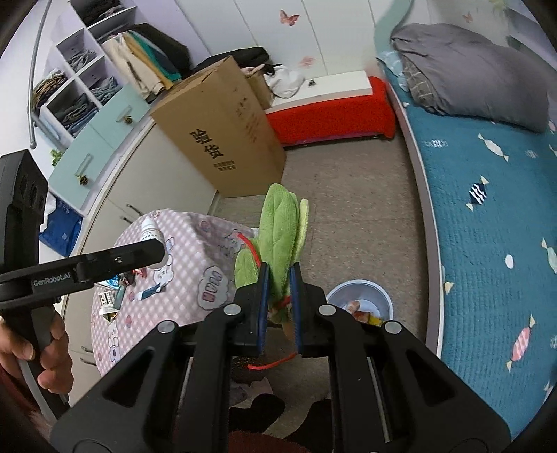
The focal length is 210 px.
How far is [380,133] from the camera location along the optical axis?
121.4 cm

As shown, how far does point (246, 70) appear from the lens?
3.421 feet

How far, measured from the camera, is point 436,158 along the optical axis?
59.9 cm

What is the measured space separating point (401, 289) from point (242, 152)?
41.52 inches

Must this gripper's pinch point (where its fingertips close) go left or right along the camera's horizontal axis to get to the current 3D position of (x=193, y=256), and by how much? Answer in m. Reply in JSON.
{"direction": "left", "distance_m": 0.175}

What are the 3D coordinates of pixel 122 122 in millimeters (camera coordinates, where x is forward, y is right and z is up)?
(871, -873, 511)

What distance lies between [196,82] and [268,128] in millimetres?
575

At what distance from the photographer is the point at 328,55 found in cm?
113.1

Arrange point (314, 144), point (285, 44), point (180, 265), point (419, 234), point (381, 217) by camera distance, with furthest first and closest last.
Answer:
1. point (314, 144)
2. point (285, 44)
3. point (381, 217)
4. point (419, 234)
5. point (180, 265)

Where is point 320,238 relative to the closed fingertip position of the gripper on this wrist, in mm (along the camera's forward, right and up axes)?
(977, 209, -86)

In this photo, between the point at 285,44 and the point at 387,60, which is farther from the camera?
the point at 285,44

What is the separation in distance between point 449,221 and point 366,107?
878 mm

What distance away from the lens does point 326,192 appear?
1.248 metres

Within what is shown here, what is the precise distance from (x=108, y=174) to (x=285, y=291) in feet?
3.896

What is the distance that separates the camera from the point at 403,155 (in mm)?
1156

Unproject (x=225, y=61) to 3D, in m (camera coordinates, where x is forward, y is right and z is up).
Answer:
(0.863, -0.278, 0.775)

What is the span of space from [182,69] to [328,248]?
1.418m

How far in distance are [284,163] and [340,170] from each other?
0.407 metres

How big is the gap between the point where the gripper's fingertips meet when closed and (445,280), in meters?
0.539

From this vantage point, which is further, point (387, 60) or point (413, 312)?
point (387, 60)

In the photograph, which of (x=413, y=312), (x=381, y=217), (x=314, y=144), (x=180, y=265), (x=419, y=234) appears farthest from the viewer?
(x=314, y=144)

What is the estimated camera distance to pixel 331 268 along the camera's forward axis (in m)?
0.997

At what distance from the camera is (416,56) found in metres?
0.632

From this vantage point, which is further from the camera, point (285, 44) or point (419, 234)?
point (285, 44)

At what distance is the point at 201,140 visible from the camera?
3.533ft

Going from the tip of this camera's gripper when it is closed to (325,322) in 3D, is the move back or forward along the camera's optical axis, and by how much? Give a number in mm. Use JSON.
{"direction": "back", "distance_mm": 54}

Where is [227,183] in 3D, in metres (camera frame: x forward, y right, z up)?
(1.394, -0.351, 0.205)
